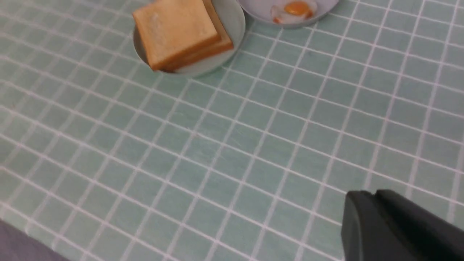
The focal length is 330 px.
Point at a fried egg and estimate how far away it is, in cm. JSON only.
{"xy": [292, 11], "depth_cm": 54.1}
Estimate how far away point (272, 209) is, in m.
0.418
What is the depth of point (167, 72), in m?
0.520
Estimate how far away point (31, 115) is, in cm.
53.7
